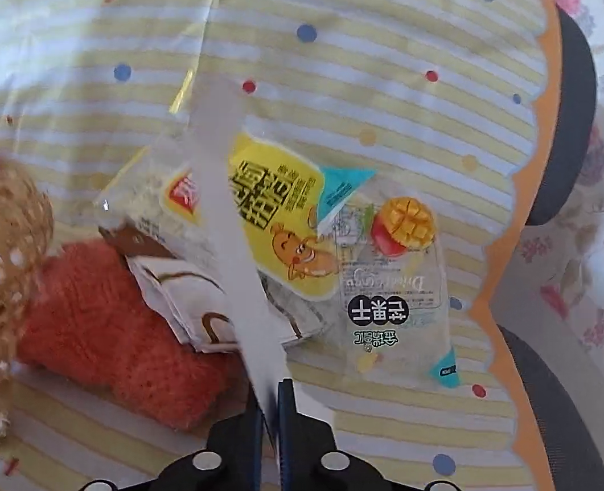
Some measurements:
- For the point at (72, 53) and the point at (529, 163), which is farther from the camera? Reply in plain English.
- Farther: the point at (529, 163)
- Is the point at (75, 200) nearer the camera than the point at (268, 44), or is it the reverse? Reply in plain English.
- The point at (268, 44) is closest.
- Determine the additional camera distance of the point at (21, 156) over the point at (192, 14). A rough figure will do. Reply in plain English.
- Roughly 5 centimeters.
- What's the camera depth reading for the point at (401, 38)? A rough figure will do. Reply in plain English.
- It's roughly 23 centimeters from the lens.
